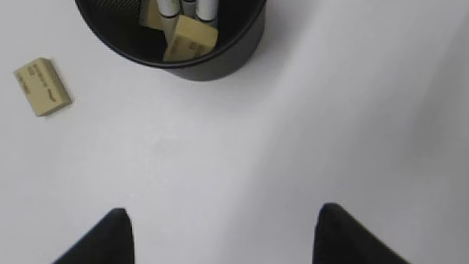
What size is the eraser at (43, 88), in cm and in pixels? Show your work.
Actual size: about 3.2 cm
Endpoints: (30, 63), (55, 110)
Apparent size = sqrt((55 - 30)^2 + (110 - 63)^2) = 53 px
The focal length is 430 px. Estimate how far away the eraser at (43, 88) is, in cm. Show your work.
Distance = focal length * actual size / apparent size = 430 * 3.2 / 53 = 26.0 cm
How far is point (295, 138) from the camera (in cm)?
26.3
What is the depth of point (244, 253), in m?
0.275
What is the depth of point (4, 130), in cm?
27.7
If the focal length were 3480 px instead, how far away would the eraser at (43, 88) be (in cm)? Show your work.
Distance = focal length * actual size / apparent size = 3480 * 3.2 / 53 = 210.1 cm
